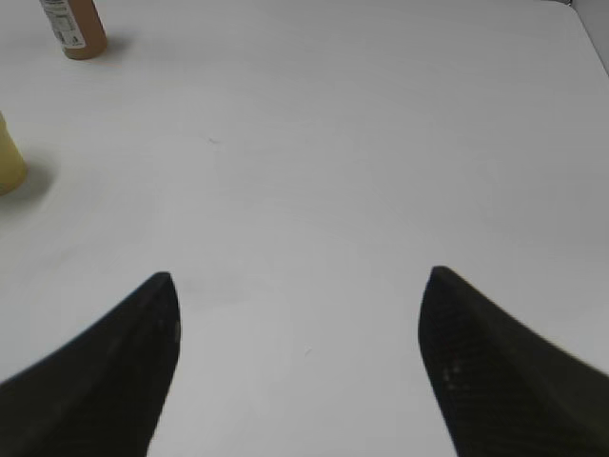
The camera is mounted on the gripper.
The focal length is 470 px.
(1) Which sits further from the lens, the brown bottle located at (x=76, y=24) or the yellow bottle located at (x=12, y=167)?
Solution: brown bottle
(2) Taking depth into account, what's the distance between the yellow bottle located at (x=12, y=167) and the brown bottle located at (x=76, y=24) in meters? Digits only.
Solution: 0.186
